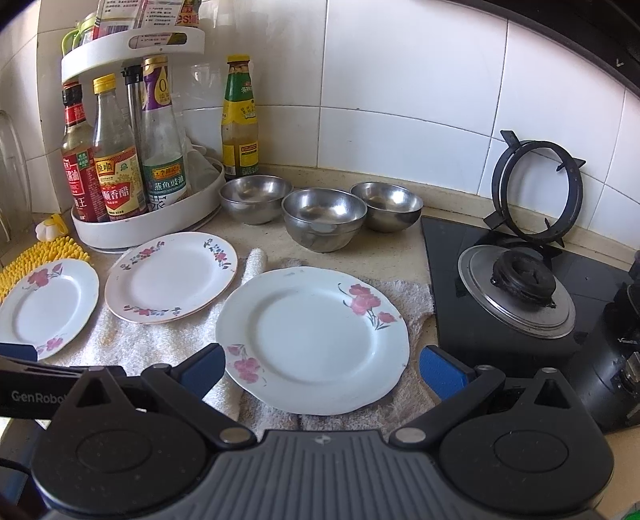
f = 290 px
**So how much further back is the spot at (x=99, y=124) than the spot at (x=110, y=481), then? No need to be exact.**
9 inches

